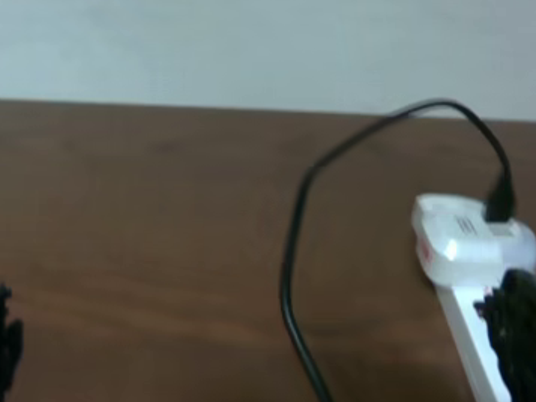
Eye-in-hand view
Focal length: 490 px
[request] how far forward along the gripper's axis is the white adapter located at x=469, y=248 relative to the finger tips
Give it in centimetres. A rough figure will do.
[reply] Something like 18cm.
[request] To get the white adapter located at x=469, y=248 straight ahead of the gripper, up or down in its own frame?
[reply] For pointing at the white adapter located at x=469, y=248, the required vertical shift in the gripper frame is down.
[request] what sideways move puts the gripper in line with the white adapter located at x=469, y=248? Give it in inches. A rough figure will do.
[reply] Roughly 6in right for the white adapter located at x=469, y=248.
